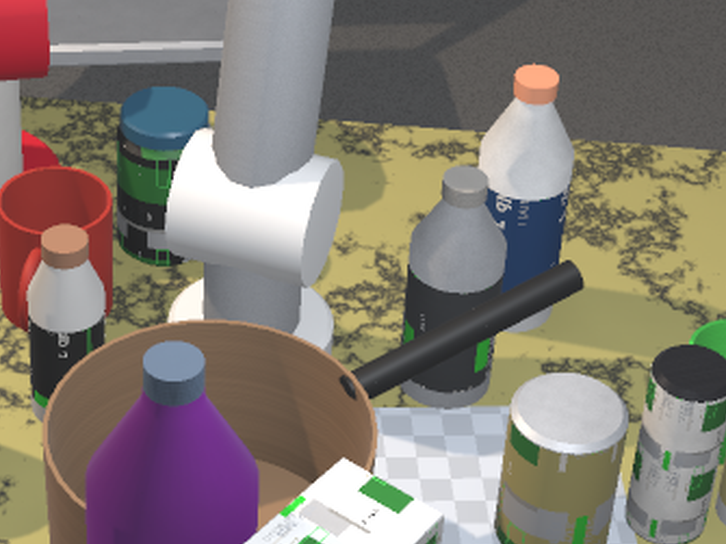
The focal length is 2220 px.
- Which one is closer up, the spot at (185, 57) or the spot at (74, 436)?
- the spot at (74, 436)
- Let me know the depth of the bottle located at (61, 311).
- The depth is 1.43 m.
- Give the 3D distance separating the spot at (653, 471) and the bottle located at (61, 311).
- Best guess: 0.39 m.
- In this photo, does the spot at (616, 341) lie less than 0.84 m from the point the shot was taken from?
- No.
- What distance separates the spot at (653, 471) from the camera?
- Depth: 1.40 m.
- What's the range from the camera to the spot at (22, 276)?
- Roughly 1.50 m from the viewpoint.
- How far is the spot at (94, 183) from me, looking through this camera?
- Estimated at 1.56 m.
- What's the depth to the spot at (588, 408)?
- 1.38 m or so.
